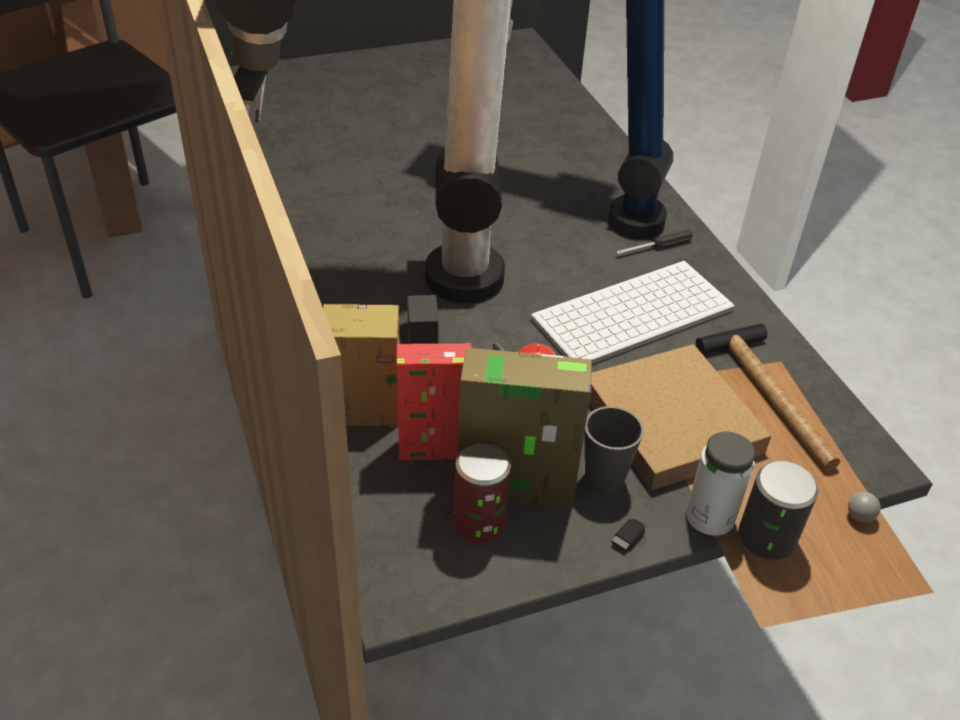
Relative to the camera, is point (702, 576) nearer than the jar at (720, 483)?
No.
distance camera the box at (367, 361)
Approx. 1.33 m.
From the camera, how far is the cup at (606, 460)?
Approx. 1.29 m.
Estimate, in the real 3D scene, the distance from the jar at (720, 483) to the box at (367, 361).
Approx. 0.47 m.
What's the depth of point (473, 109) in this frame?
Approx. 1.41 m.
